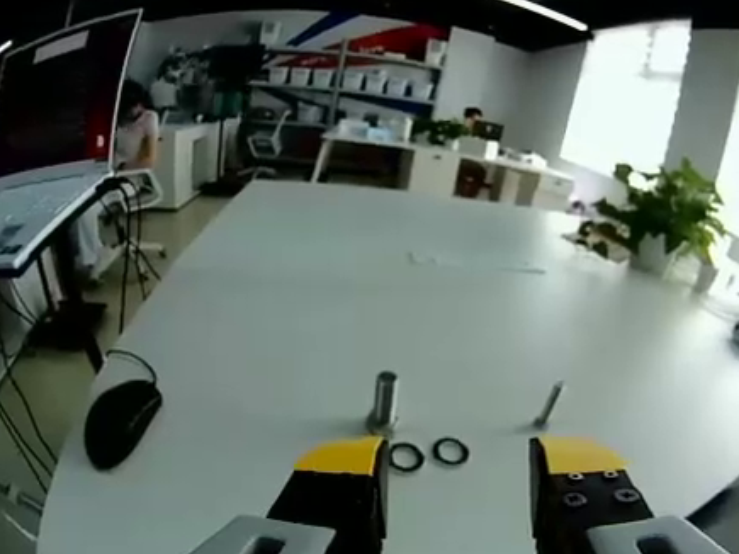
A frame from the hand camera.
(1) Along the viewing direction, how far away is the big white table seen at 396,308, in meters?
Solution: 0.529m.
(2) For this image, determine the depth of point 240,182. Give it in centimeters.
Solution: 394.2cm.
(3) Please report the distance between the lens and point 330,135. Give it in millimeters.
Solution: 3053mm.
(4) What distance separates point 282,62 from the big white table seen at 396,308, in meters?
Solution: 5.953m.
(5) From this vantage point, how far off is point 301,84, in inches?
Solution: 193.2in.
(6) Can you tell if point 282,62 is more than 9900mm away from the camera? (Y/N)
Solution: N.
